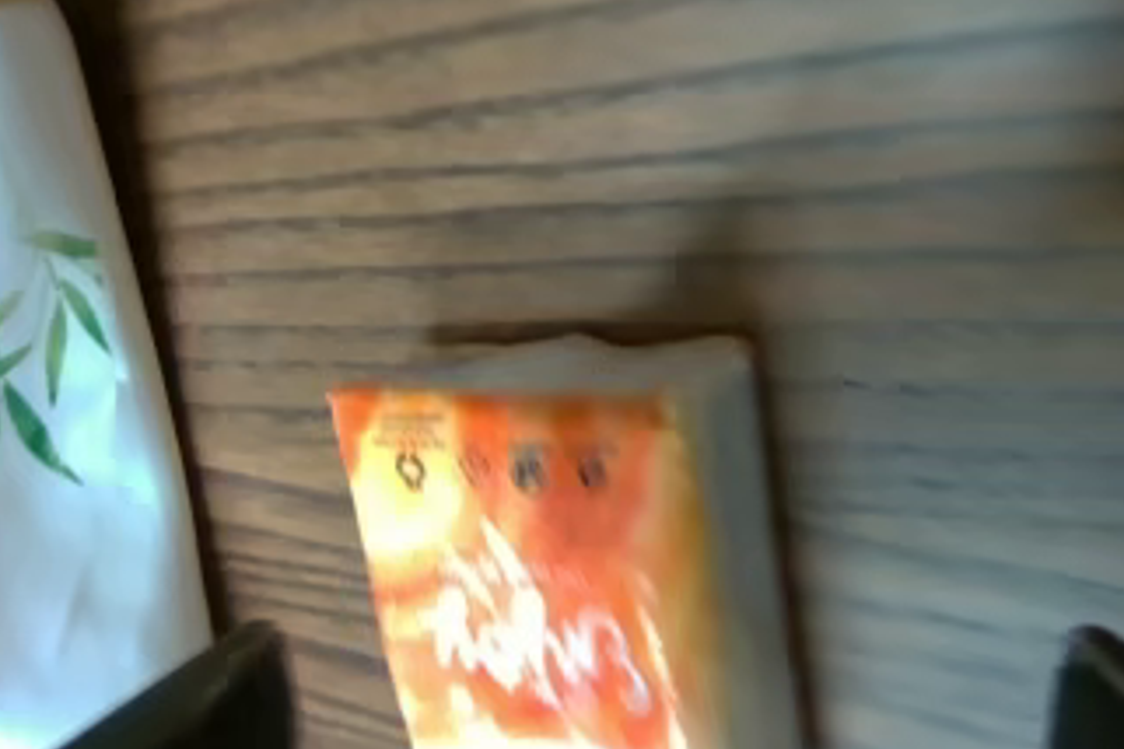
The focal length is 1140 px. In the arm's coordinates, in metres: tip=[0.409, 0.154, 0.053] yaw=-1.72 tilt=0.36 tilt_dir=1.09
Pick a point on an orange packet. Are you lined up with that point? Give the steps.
Orange packet: pixel (554, 467)
Going straight down, the gripper lands at: (821, 408)
Gap right in the picture ≈ -0.025 m
Gap up in the picture ≈ 0.000 m
Picture right, in the arm's axes = (cos(yaw), sin(yaw)) = (cos(-1.72), sin(-1.72)) = (-0.149, -0.989)
Picture up, in the arm's axes = (-sin(yaw), cos(yaw)) = (0.989, -0.149)
Move = gap right × picture right + gap up × picture up = -0.025 × (-0.149, -0.989) + 0.000 × (0.989, -0.149) = (0.004, 0.025) m
New position = tip + move = (0.409, 0.154) + (0.004, 0.025) = (0.413, 0.179) m
Length of the move = √(0.004² + 0.025²) = 0.025 m
Lined up (within 0.02 m)? 0.025 ≥ 0.02, so no
